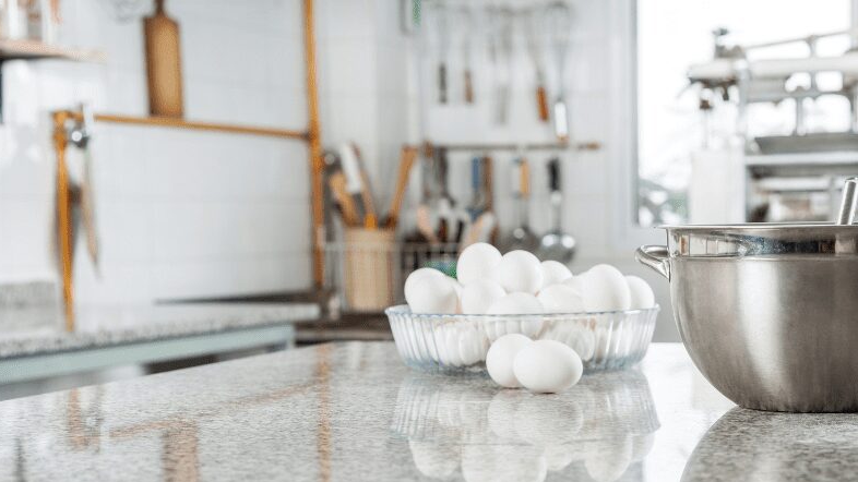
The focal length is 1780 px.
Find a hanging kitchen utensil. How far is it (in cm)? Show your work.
Pixel: (86, 182)
Edges: (81, 104), (95, 273)
Span in the image = √((95 − 81)² + (273 − 104)²) = 170 px
Real span ≈ 30.0 cm
Depth = focal length × real span ÷ span in the image = 1780 × 30.0 ÷ 170 = 314.1 cm
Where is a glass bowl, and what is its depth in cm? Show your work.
Pixel: (483, 330)
Edges: (394, 338), (651, 335)
Span in the image = √((651 − 394)² + (338 − 335)²) = 257 px
Real span ≈ 22.9 cm
Depth = focal length × real span ÷ span in the image = 1780 × 22.9 ÷ 257 = 158.6 cm
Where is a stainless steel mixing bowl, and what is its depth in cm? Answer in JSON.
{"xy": [825, 308], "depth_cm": 131.3}
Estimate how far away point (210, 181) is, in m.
3.62
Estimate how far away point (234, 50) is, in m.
3.66
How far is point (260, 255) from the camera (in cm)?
384.0
